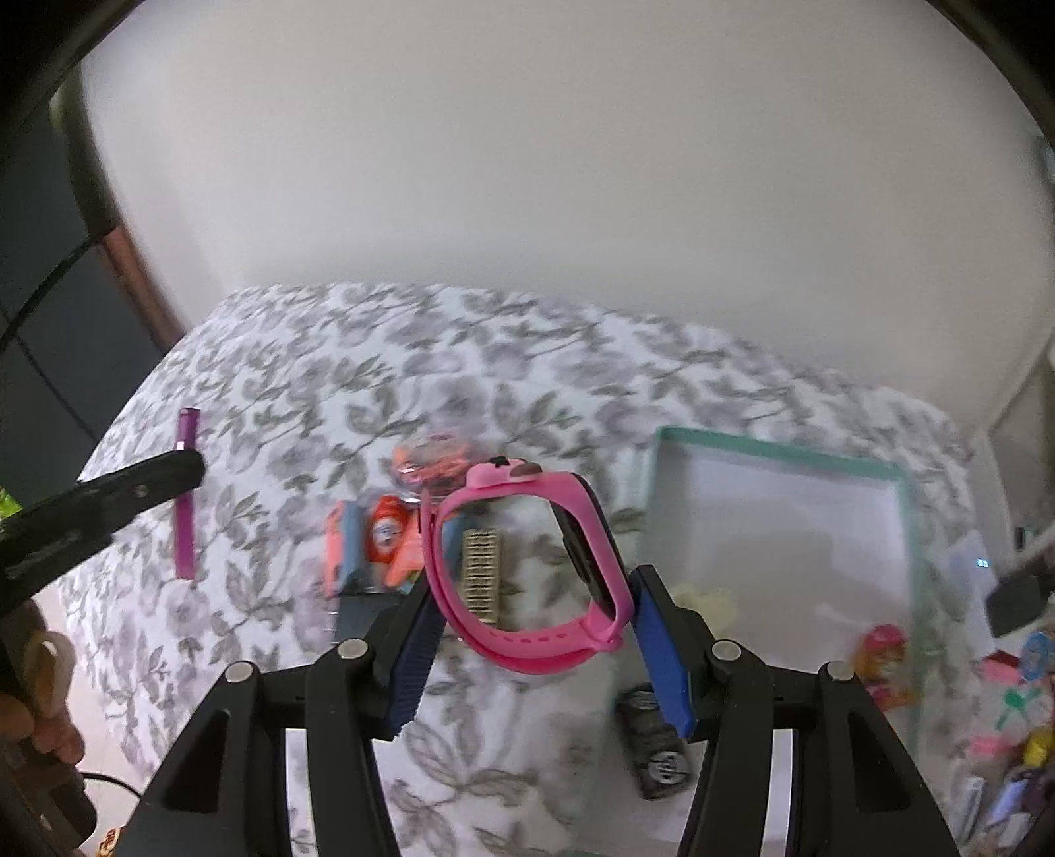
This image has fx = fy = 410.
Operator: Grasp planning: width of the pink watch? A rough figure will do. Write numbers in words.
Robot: Forty-seven millimetres.
